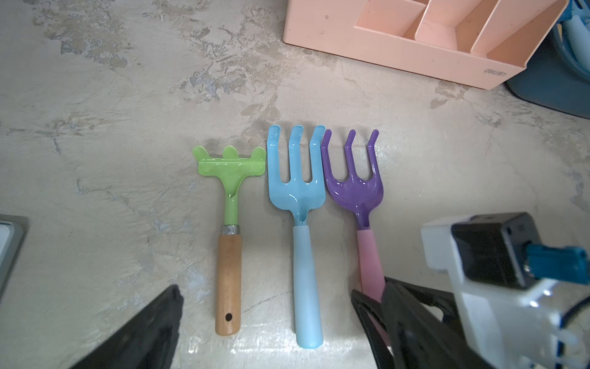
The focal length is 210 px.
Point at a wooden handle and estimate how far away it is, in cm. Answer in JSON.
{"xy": [230, 241], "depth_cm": 19.4}
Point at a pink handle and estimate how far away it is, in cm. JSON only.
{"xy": [371, 271], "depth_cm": 21.0}
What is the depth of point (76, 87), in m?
0.230
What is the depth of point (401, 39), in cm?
25.3
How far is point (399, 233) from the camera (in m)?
0.242
